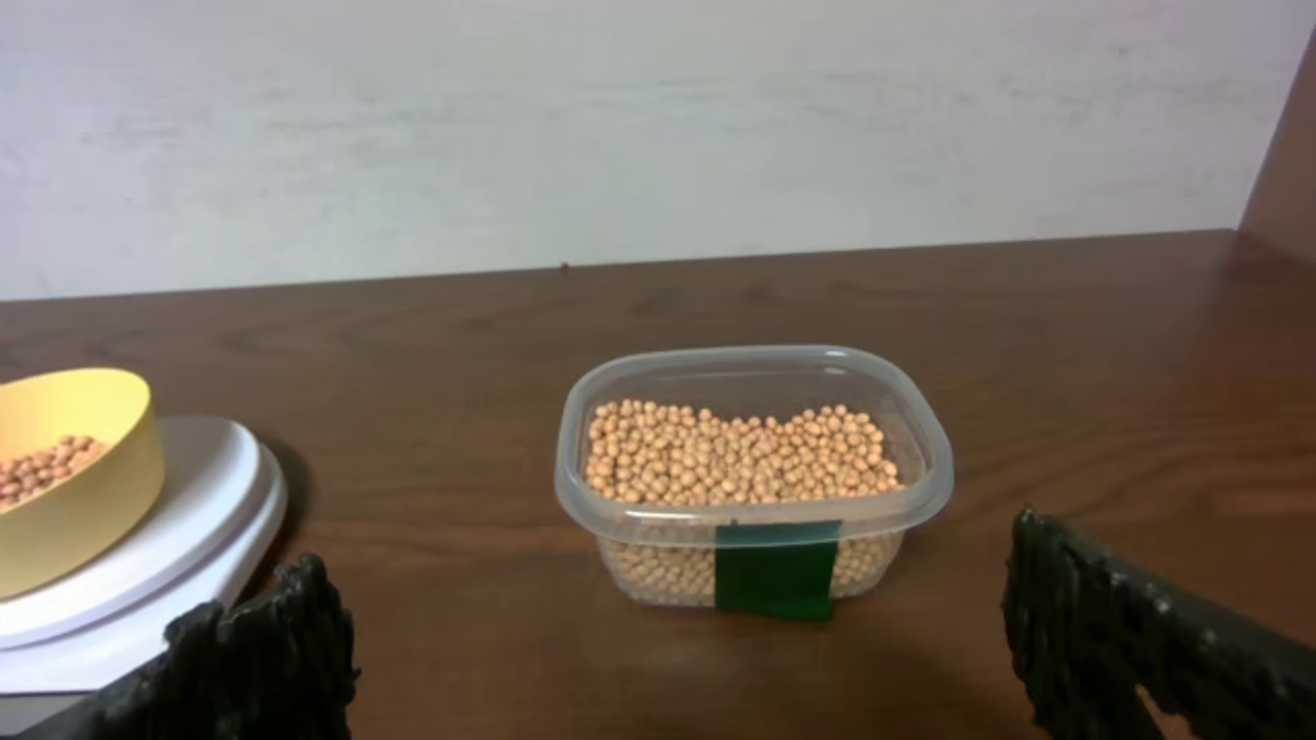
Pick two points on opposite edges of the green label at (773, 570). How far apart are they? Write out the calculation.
Physical size ≈ 4.5 cm
Opposite edges: (716, 570), (831, 570)
Size in the image = 831 - 716 = 115 px
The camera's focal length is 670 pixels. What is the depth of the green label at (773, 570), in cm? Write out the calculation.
Depth = focal length × physical size / size in the image = 670 × 4.5 / 115 = 26.2 cm
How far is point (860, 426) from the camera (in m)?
0.32
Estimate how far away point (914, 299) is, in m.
0.53
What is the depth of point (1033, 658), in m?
0.08
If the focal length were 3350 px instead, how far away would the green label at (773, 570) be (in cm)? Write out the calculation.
Depth = focal length × physical size / size in the image = 3350 × 4.5 / 115 = 131.1 cm
